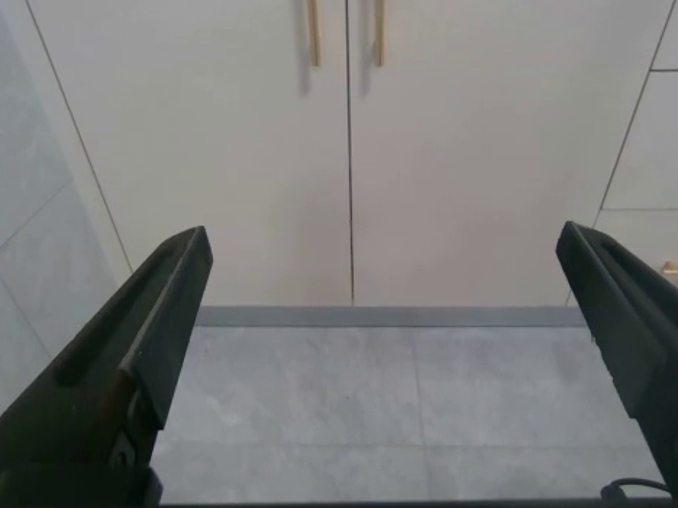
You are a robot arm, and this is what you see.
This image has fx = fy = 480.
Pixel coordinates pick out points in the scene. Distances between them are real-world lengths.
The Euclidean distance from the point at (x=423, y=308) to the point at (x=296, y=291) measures 10.4 inches.
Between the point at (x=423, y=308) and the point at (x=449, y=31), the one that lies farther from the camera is the point at (x=423, y=308).
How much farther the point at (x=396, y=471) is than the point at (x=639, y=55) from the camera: 6.3 inches.
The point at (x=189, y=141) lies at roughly 27.6 inches from the camera.
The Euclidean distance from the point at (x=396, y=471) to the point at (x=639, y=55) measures 28.4 inches.
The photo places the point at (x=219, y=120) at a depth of 26.8 inches.
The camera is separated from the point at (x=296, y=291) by 35.6 inches.
